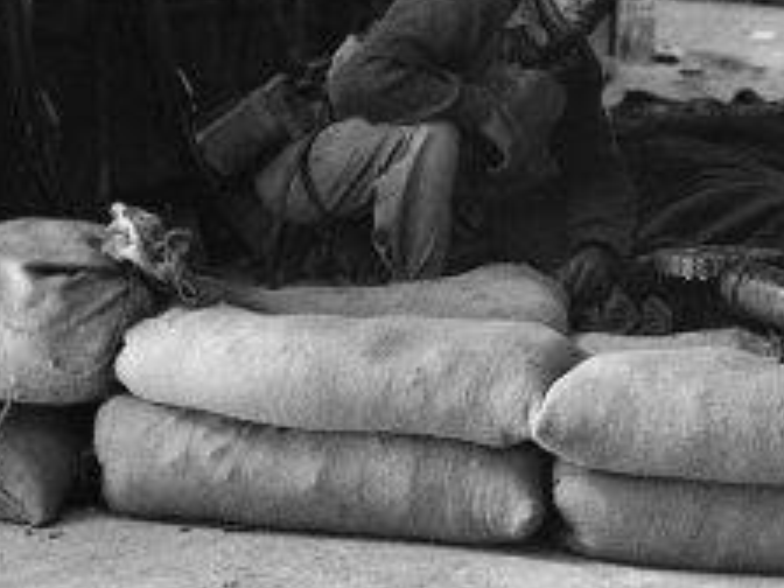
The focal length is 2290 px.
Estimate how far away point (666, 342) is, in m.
4.520
